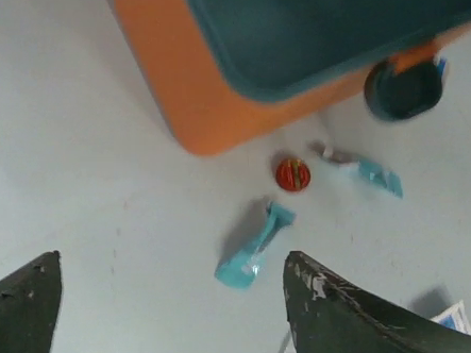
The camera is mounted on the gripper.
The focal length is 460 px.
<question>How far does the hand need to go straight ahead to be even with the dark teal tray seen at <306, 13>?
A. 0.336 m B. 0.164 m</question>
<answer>B. 0.164 m</answer>
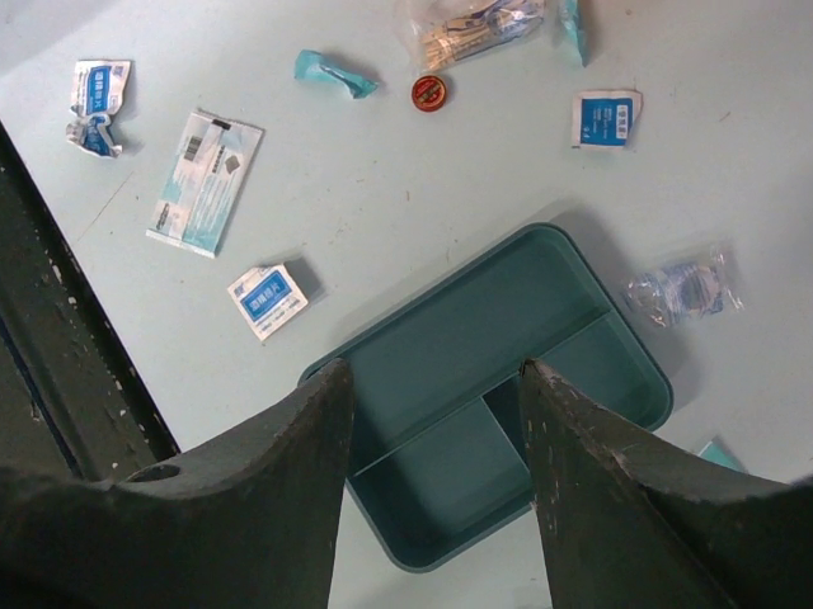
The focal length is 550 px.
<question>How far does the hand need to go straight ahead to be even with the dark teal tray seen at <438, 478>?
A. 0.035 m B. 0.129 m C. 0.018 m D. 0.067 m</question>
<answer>D. 0.067 m</answer>
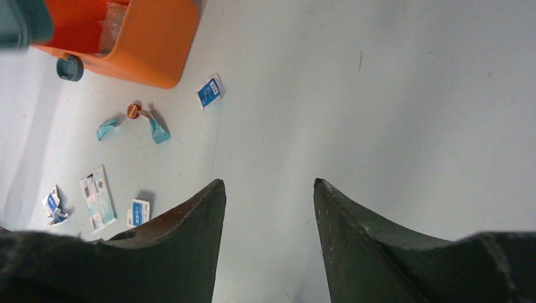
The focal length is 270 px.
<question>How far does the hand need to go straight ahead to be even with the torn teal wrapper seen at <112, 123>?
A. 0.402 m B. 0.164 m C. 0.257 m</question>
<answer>C. 0.257 m</answer>
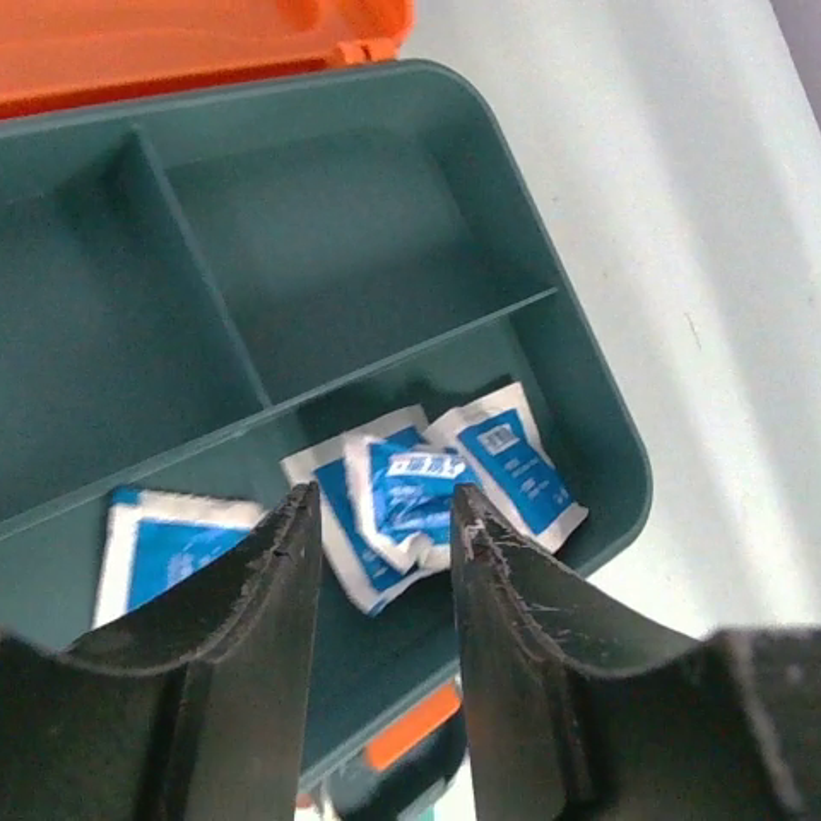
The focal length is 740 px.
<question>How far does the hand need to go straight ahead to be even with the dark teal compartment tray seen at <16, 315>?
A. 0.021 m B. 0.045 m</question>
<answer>B. 0.045 m</answer>
